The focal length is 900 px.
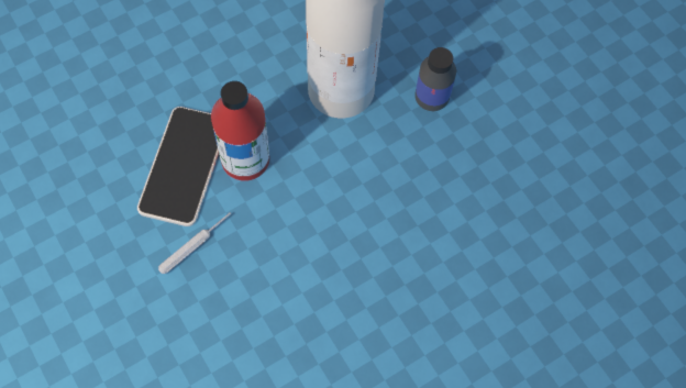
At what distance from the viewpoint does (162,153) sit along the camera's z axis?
1.131 metres

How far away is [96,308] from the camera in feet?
3.469

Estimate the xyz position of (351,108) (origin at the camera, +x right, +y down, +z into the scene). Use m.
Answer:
(0.011, -0.110, 1.145)

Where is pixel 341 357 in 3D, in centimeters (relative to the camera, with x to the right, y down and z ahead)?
(-0.2, 19.0, 104.2)

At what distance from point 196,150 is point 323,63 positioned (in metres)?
0.207

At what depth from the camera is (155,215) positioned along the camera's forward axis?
109.7 centimetres

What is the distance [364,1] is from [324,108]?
23.0cm

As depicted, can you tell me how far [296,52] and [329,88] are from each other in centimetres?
12.8

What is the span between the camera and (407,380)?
40.67 inches

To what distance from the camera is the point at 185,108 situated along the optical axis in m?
1.157

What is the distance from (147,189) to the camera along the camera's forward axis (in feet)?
3.643

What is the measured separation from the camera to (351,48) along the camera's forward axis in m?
1.015

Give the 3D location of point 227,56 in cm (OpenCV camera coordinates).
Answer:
(-15.6, -18.5, 119.9)

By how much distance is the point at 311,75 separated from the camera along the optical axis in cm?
111.0

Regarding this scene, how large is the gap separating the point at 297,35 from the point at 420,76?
195mm

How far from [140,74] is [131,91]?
0.028 meters

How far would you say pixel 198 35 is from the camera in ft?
3.973
